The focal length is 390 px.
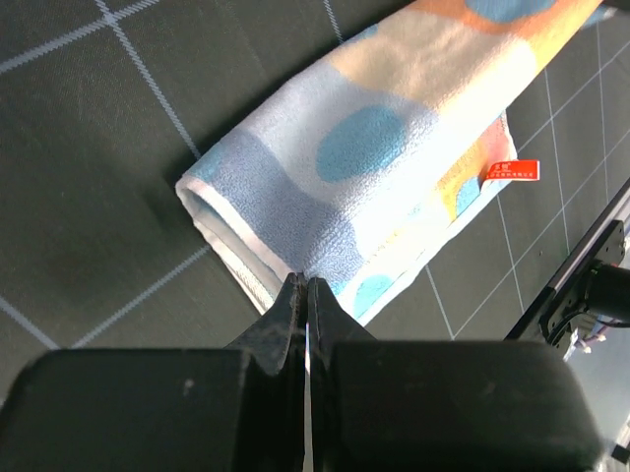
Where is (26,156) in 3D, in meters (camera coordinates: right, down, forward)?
(-0.117, -0.033, 0.154)

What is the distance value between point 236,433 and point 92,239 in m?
0.170

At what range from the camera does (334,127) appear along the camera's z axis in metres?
0.184

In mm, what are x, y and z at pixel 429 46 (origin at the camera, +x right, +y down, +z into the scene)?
(59, -99, 199)

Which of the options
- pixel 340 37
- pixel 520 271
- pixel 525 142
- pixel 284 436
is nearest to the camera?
pixel 284 436

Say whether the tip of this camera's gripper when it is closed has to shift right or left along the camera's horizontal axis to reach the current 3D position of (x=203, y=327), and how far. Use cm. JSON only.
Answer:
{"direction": "left", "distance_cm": 5.9}

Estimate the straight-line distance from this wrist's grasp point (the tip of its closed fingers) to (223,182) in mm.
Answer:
61

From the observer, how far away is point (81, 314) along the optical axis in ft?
0.578

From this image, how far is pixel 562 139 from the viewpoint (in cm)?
39.5

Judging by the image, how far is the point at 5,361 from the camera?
0.535 feet

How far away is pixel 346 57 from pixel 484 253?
0.762 ft

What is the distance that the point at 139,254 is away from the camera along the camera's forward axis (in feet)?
0.609

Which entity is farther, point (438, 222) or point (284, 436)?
point (438, 222)

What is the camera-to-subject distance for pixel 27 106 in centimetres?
15.1

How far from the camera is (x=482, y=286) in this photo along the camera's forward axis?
14.32 inches

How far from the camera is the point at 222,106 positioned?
0.194 metres

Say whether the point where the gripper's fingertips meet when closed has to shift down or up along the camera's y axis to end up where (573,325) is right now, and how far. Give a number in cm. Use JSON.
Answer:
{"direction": "down", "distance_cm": 9.0}

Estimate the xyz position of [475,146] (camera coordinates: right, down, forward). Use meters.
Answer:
(0.126, -0.073, 0.303)

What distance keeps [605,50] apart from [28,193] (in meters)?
0.529

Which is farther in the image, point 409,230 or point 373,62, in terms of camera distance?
point 409,230

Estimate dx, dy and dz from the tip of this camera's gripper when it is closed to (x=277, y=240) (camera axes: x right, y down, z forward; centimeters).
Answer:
(-1.3, -1.7, 1.6)

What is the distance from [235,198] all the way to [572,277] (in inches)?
17.91

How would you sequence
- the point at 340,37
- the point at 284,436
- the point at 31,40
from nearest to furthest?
the point at 284,436, the point at 31,40, the point at 340,37

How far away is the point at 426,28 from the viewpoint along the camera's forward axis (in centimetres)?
20.6

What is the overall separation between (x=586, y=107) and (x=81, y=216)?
480 mm

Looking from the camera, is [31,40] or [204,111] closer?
[31,40]

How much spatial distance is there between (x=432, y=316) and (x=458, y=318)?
0.039 meters
